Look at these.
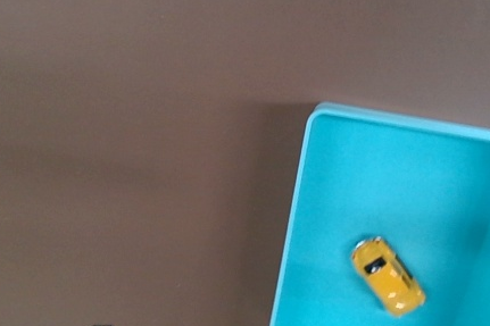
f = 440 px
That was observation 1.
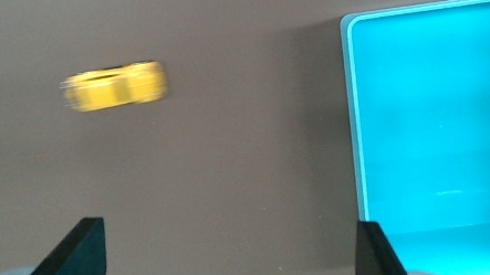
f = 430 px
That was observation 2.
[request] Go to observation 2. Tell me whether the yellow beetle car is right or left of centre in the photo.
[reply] left
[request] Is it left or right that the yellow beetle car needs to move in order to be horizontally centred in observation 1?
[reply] left
